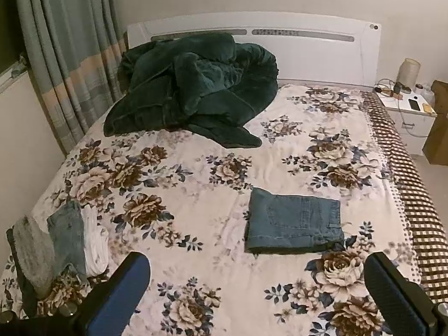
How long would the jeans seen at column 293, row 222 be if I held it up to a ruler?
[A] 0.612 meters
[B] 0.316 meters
[B] 0.316 meters
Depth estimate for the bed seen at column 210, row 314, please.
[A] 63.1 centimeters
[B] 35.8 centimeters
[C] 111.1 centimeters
[A] 63.1 centimeters
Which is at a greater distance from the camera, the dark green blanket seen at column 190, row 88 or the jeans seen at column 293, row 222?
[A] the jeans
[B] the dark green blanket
[B] the dark green blanket
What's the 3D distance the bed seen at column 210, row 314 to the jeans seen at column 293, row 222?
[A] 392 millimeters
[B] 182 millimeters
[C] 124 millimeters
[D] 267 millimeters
[A] 392 millimeters
